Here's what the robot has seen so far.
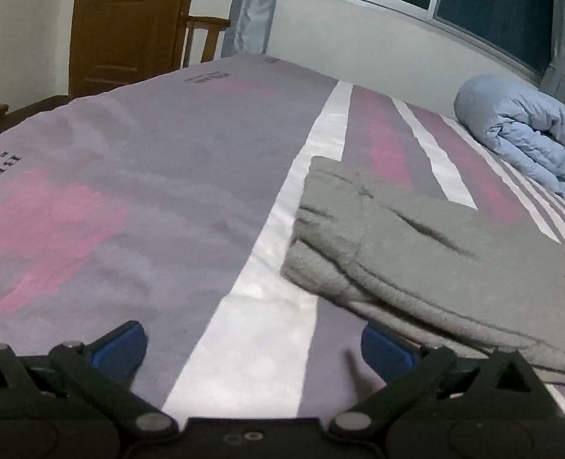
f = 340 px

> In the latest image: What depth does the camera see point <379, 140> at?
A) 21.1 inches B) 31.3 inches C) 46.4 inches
A) 21.1 inches
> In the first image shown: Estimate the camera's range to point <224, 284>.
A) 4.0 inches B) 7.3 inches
B) 7.3 inches
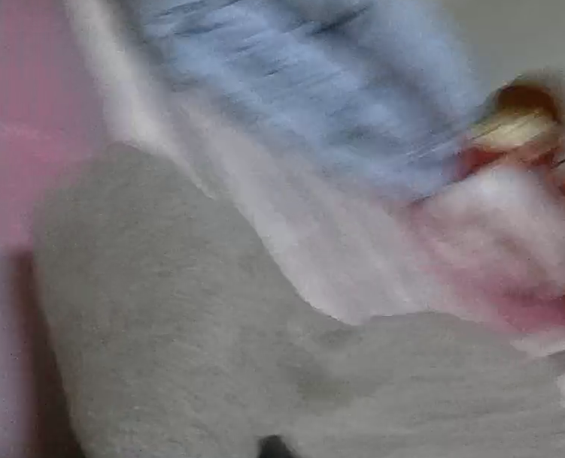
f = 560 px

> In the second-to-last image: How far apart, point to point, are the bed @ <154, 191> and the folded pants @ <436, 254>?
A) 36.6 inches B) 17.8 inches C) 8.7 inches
C) 8.7 inches
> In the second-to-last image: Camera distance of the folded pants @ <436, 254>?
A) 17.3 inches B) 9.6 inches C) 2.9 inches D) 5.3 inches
B) 9.6 inches
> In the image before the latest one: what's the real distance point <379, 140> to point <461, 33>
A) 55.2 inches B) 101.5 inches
A) 55.2 inches
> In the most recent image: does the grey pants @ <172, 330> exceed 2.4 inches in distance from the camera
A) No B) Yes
B) Yes
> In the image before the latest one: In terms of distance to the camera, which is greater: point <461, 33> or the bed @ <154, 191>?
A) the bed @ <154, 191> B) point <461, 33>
B) point <461, 33>
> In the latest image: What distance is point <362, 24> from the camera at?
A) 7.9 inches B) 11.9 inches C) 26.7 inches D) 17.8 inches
C) 26.7 inches
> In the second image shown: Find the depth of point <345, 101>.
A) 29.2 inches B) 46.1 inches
A) 29.2 inches
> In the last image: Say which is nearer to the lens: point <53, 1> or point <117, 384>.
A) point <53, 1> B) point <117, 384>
B) point <117, 384>
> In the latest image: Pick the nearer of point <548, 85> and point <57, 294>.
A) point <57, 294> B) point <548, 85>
A) point <57, 294>
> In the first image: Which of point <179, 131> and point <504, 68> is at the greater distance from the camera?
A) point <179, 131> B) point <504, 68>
B) point <504, 68>
